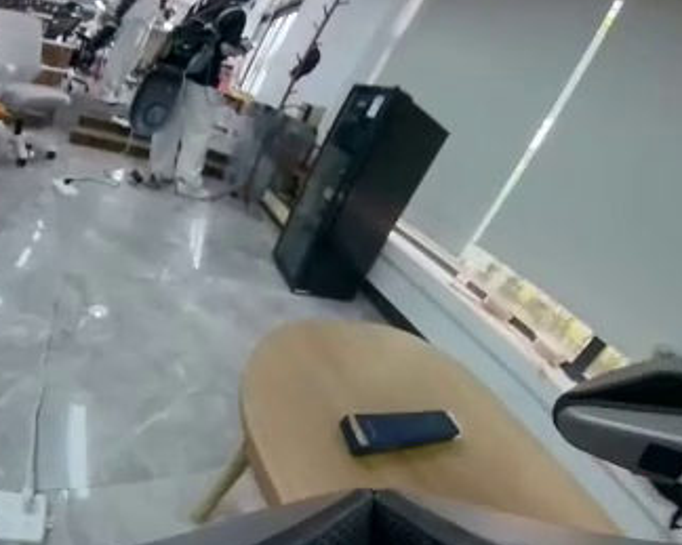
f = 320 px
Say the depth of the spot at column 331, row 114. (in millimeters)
It's 2734 mm away.

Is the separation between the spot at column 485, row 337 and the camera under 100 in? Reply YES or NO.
YES

